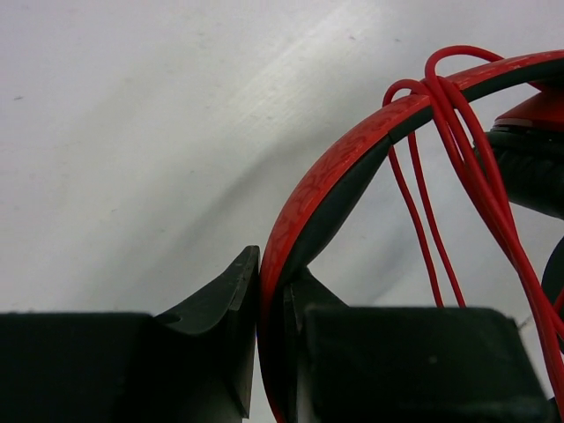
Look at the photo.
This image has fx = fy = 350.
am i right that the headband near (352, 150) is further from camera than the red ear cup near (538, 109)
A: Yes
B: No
B
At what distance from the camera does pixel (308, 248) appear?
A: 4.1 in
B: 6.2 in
A
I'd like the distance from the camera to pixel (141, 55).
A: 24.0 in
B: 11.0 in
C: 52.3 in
B
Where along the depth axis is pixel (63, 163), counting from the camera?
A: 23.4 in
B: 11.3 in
B
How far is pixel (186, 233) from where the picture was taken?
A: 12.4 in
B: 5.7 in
A
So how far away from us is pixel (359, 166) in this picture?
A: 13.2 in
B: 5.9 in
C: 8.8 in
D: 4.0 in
D
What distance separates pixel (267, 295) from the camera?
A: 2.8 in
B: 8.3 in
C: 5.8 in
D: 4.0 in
D
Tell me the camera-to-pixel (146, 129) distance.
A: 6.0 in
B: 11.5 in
B
